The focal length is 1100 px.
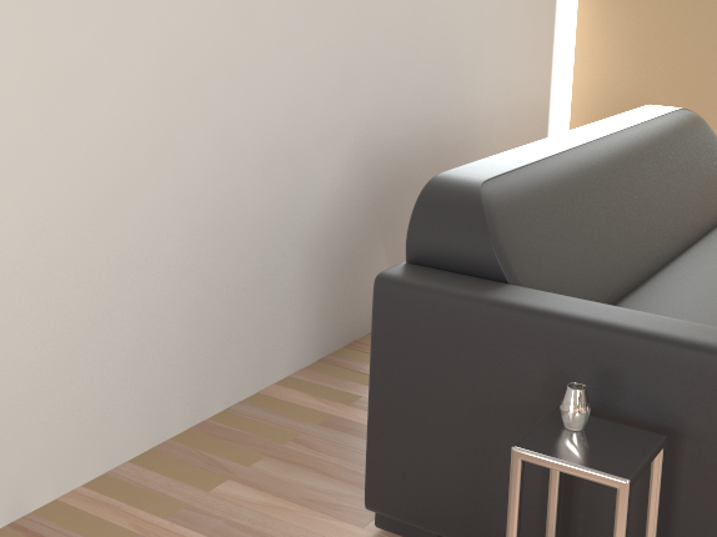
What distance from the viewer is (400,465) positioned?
267 centimetres

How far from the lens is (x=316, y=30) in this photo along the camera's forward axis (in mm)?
3476

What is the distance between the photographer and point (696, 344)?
2.25 m

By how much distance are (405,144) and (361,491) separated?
155 centimetres

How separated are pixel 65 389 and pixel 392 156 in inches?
65.9

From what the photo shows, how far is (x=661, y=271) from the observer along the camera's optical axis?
3347 millimetres

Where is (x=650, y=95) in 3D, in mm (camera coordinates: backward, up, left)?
(-5351, 844, -1425)

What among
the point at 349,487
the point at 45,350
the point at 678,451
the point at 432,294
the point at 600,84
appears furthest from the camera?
the point at 600,84

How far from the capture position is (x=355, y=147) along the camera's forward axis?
382cm

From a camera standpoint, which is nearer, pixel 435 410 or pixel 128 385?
pixel 435 410

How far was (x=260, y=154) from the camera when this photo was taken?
3.34 m

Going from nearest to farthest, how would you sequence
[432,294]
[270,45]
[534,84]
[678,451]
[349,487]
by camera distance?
[678,451] → [432,294] → [349,487] → [270,45] → [534,84]

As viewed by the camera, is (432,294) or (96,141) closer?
(432,294)

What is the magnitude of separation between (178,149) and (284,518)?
1004 mm

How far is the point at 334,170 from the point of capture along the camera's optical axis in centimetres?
372

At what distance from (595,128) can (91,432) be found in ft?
6.10

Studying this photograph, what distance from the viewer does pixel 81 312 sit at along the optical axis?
281 centimetres

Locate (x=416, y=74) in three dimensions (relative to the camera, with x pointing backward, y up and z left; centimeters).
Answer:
(-411, 73, -22)

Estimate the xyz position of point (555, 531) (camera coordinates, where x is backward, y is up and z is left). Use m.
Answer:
(-2.43, -0.54, -0.41)

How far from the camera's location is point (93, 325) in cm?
285

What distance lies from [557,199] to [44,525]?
152 centimetres

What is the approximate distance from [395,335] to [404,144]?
5.39ft

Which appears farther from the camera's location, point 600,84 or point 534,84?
point 600,84
